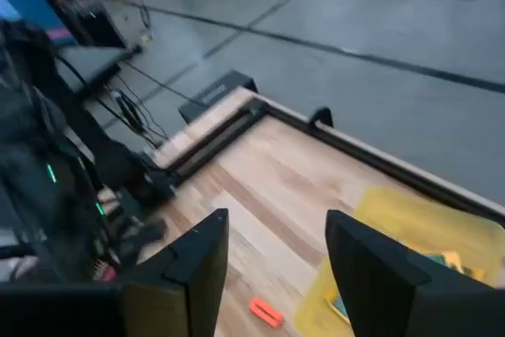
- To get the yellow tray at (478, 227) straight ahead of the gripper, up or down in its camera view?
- down
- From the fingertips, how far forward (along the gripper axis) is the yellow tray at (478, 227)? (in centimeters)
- 27.4 centimetres
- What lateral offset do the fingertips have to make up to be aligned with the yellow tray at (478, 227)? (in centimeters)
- 31.2 centimetres right
